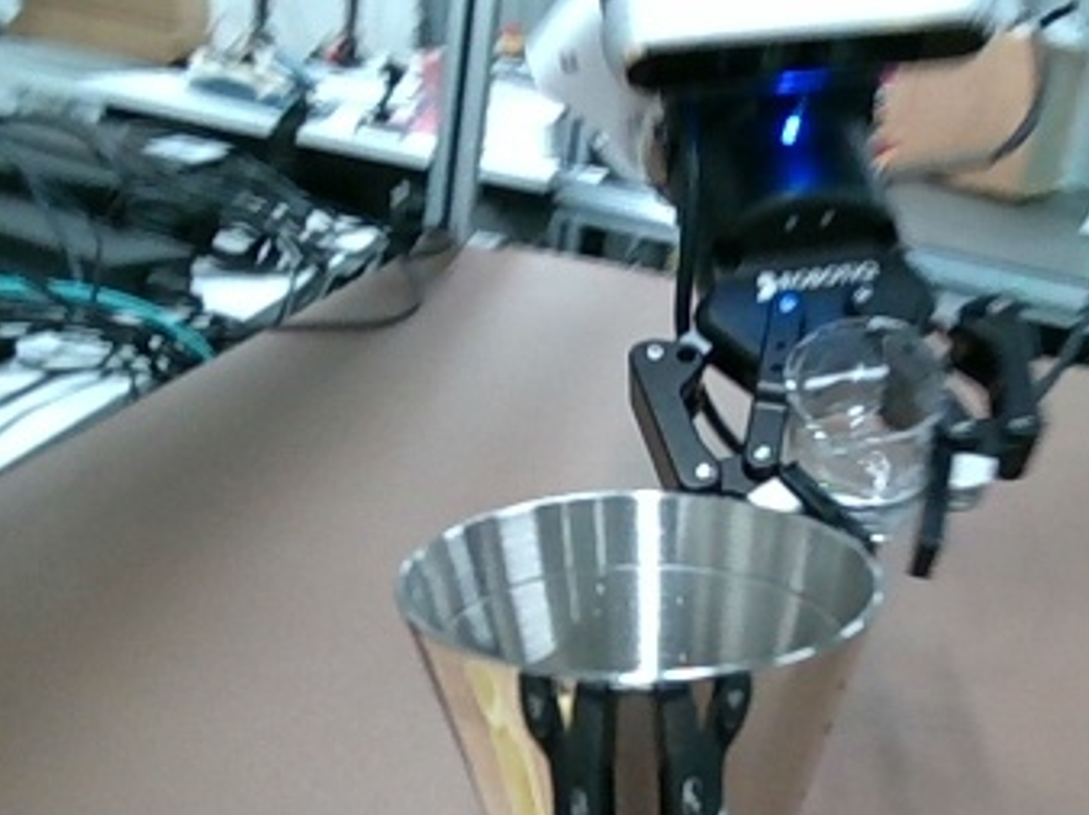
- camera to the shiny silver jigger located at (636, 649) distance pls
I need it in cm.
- Around 15.1 centimeters
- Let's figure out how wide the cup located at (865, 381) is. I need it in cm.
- Around 4.4 centimeters
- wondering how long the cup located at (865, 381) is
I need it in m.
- Around 0.064 meters
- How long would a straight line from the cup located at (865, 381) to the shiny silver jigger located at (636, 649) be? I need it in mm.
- Around 238 millimeters
